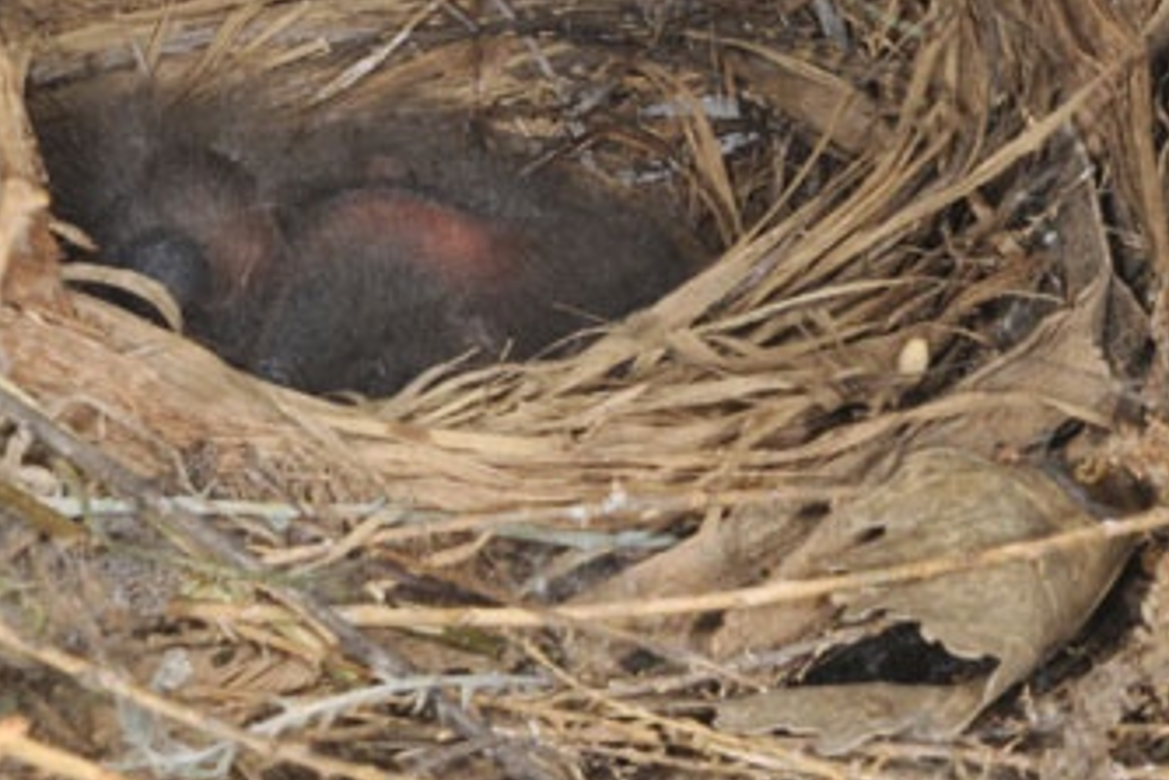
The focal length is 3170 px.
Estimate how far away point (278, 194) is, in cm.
34.8
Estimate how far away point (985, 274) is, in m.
0.303
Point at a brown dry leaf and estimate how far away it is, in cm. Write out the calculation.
Pixel: (946, 599)
Opposite edges: (740, 729), (1072, 491)
Size in pixels = √((1072 - 740)² + (729 - 491)²) = 408 px
Real size ≈ 3.5 cm
Depth = focal length × real size / size in pixels = 3170 × 3.5 / 408 = 27.2 cm
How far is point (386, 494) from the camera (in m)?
0.285
